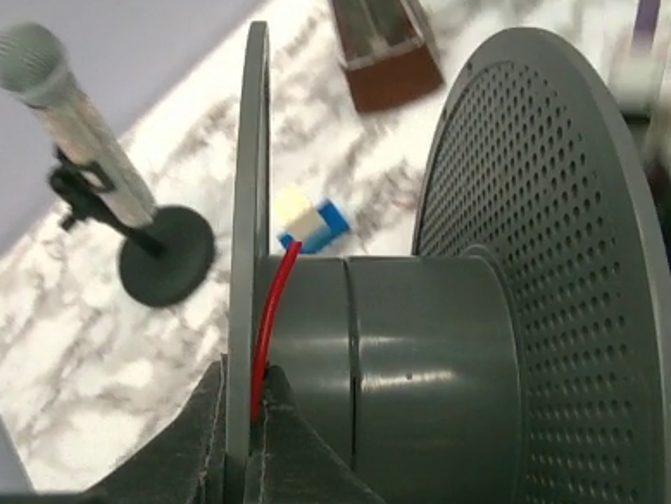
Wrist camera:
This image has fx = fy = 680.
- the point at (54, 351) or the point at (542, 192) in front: the point at (542, 192)
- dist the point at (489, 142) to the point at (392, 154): 49 centimeters
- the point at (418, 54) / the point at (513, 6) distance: 13 centimeters
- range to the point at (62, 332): 73 centimeters
